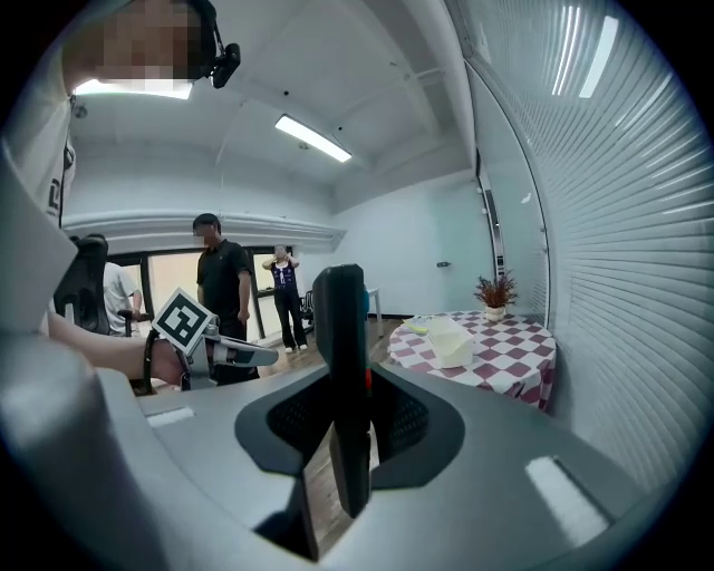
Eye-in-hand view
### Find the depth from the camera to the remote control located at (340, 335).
~0.077 meters

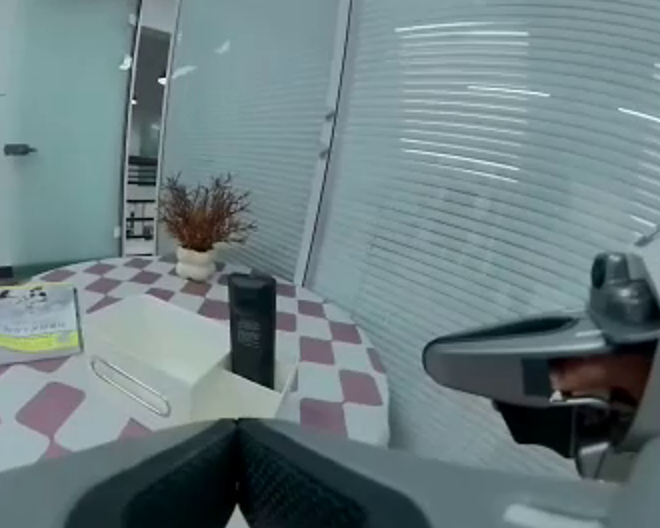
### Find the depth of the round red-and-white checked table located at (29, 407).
~0.220 meters

